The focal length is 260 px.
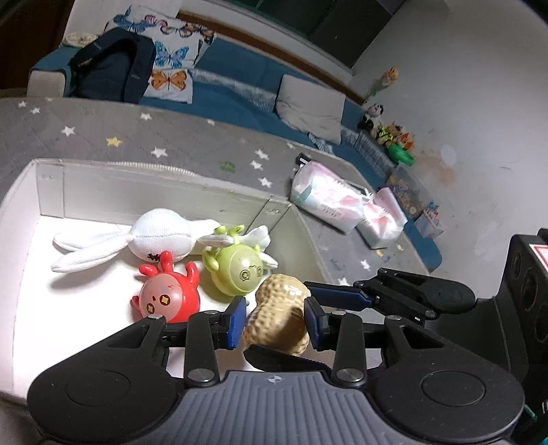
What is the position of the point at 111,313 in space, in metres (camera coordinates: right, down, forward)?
(-0.138, 0.061, 0.174)

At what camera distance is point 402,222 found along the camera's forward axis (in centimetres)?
47.5

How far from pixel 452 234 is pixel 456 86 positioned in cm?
135.5

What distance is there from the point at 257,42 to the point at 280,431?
94.28 inches

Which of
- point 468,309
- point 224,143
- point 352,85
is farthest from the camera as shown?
point 352,85

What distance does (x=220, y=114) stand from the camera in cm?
129.7

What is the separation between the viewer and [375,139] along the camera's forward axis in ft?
7.09

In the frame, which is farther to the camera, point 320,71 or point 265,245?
point 320,71

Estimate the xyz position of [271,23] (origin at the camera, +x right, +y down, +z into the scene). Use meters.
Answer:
(-0.051, -2.022, 1.728)

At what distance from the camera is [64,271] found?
0.14 m

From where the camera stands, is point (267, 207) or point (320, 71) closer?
point (267, 207)

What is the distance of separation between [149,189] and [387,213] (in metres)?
0.44

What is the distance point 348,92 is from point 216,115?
6.113ft

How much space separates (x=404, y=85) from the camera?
1970 mm

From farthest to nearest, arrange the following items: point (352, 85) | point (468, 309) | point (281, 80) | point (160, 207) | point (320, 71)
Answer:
point (352, 85) > point (320, 71) > point (281, 80) > point (160, 207) > point (468, 309)

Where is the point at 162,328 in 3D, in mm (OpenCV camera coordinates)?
(-43, 33, 85)

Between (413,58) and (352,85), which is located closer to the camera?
(413,58)

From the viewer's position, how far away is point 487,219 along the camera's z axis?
58.66 inches

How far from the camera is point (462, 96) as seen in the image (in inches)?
59.73

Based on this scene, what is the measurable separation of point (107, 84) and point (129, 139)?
87.0 cm

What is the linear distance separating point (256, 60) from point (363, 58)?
5.495 feet

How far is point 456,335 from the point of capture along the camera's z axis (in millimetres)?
118

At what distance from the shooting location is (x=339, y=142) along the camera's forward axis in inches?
77.83
